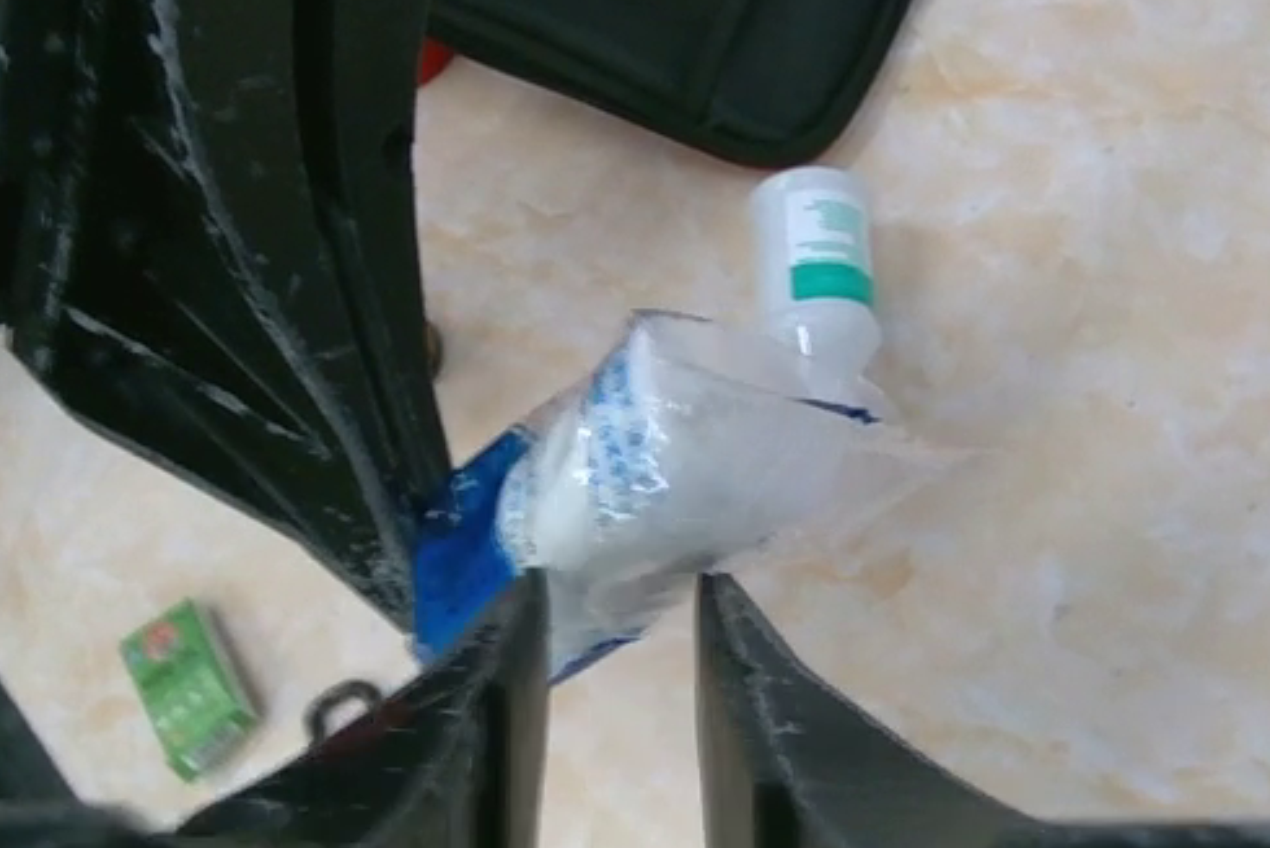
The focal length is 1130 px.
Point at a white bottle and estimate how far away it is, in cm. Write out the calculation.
Pixel: (807, 203)
Opposite edges: (760, 278), (871, 269)
Size in the image = √((871 − 760)² + (278 − 269)²) = 111 px
Actual size ≈ 3.9 cm
Distance from the camera = focal length × actual size / size in the image = 1130 × 3.9 / 111 = 39.7 cm
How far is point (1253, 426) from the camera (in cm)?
37.6
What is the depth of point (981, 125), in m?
0.444
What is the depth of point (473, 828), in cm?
8.3
